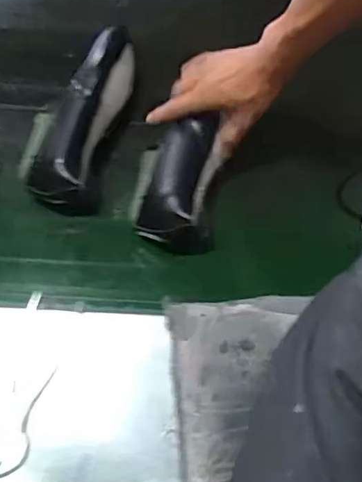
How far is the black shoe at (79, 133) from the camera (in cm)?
71.6
